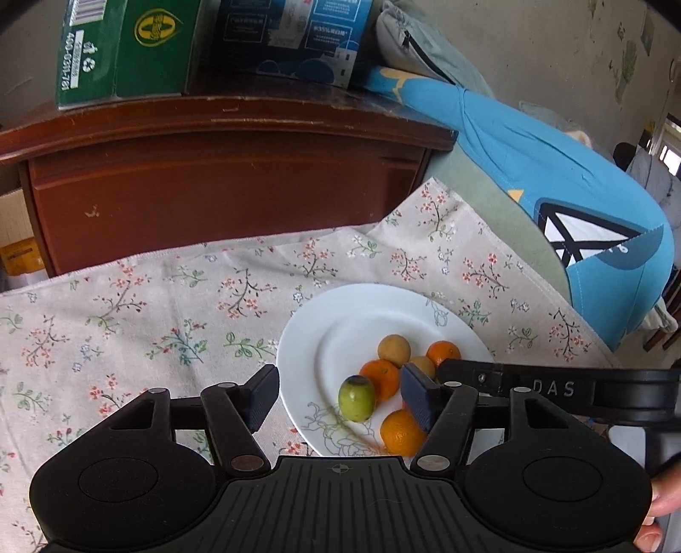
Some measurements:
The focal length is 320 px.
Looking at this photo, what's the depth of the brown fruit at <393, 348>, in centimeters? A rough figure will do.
Roughly 25 centimeters.

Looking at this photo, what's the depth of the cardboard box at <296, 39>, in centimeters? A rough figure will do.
Roughly 37 centimeters.

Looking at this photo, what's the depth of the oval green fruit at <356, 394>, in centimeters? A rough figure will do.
Roughly 21 centimeters.

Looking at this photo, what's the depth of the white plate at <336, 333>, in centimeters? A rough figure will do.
Roughly 28 centimeters.

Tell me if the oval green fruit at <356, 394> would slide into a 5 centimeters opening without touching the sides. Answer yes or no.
Yes

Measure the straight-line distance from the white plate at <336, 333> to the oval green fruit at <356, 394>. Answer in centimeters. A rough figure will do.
~8 centimeters

